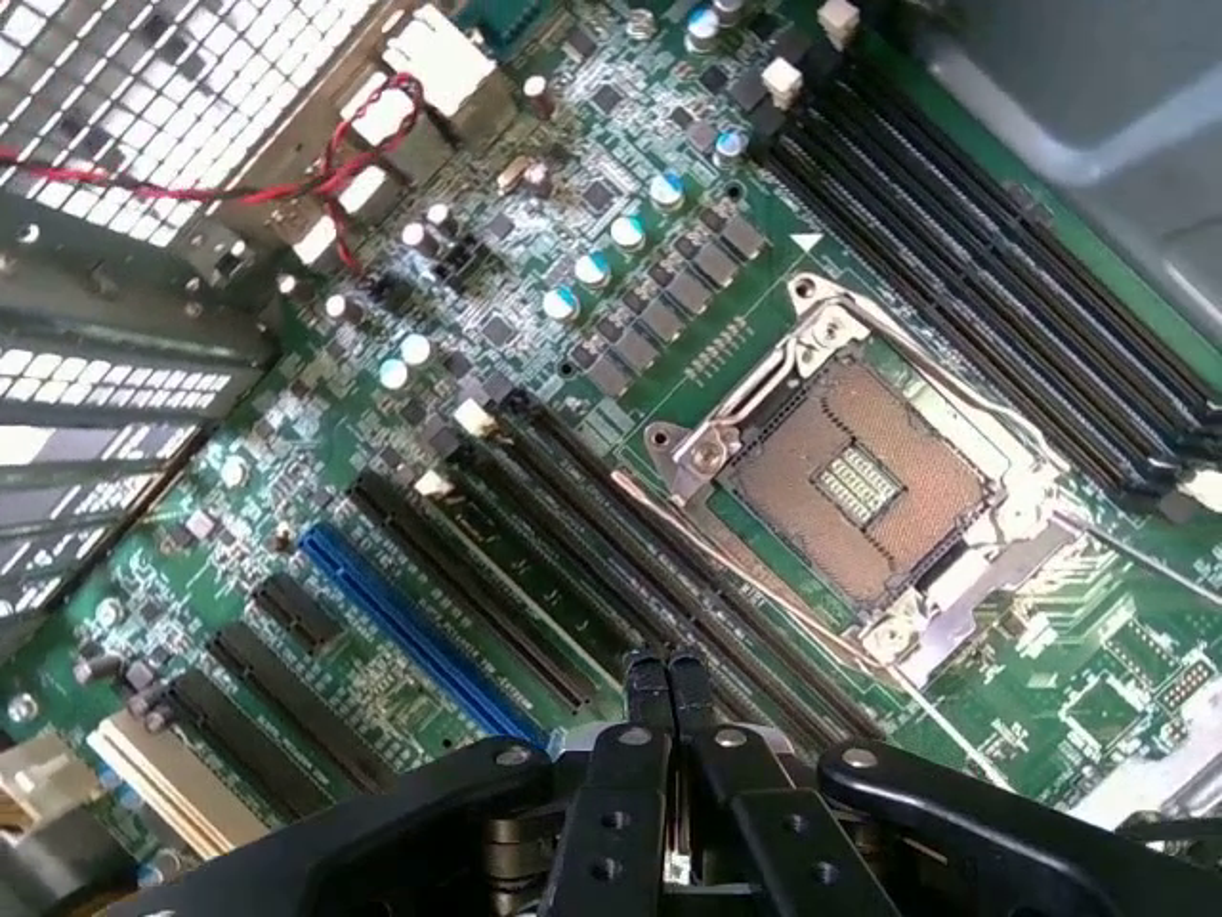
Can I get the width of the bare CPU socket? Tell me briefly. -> roughly 0.058 metres
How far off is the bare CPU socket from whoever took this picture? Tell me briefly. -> 0.203 metres.
